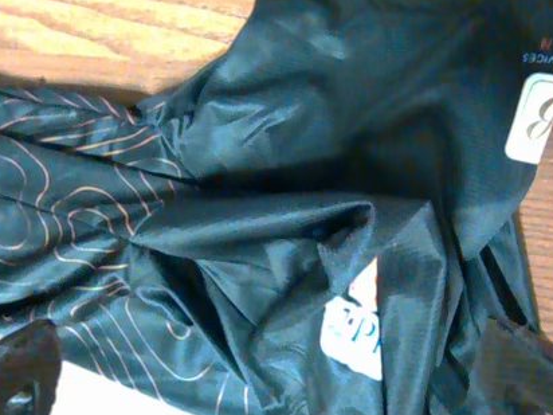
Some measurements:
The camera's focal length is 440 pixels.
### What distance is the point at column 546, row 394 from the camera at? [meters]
The depth is 0.071 metres.

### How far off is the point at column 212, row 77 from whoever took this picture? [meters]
Around 0.229 metres.

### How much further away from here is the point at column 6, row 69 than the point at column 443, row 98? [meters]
0.061 metres more distance.

